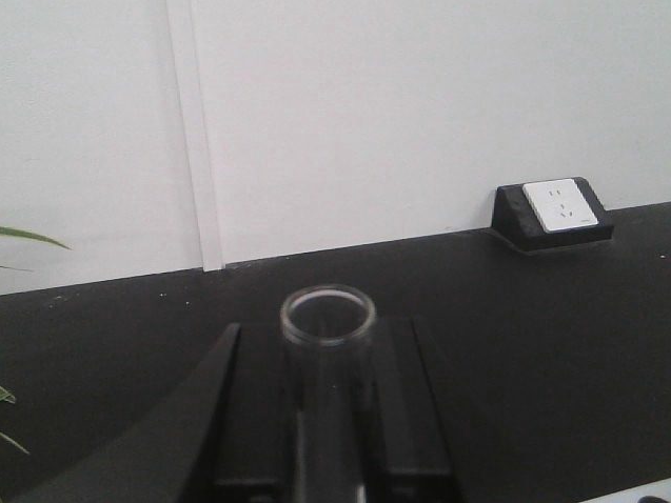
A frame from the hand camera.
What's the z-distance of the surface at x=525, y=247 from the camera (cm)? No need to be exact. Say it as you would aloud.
Seventy-six centimetres.
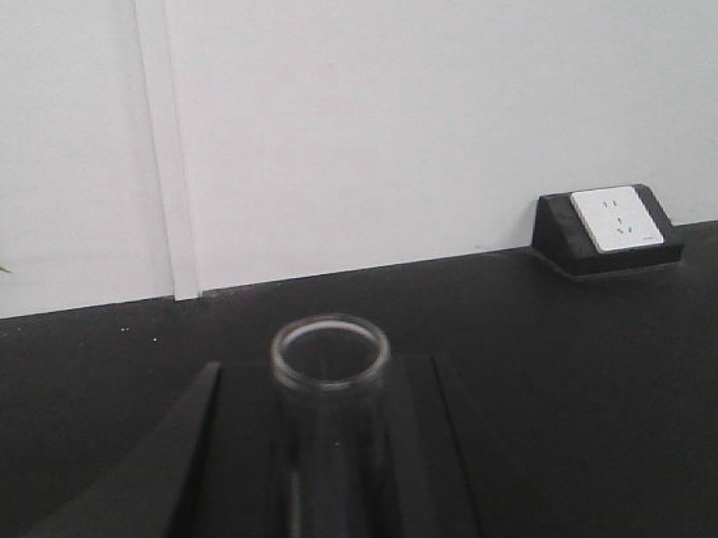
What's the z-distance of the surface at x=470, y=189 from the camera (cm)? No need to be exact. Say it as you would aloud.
Seventy-eight centimetres.
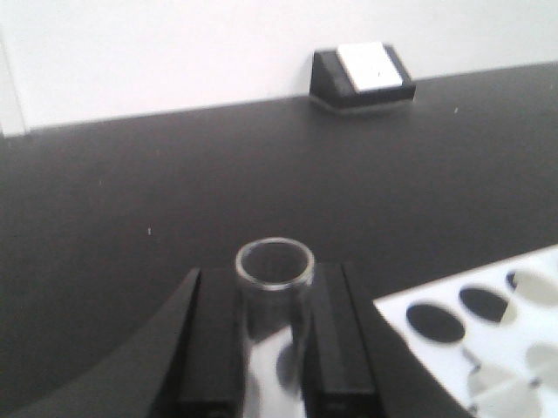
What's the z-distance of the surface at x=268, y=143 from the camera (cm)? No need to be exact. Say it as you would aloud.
Fifty-five centimetres.
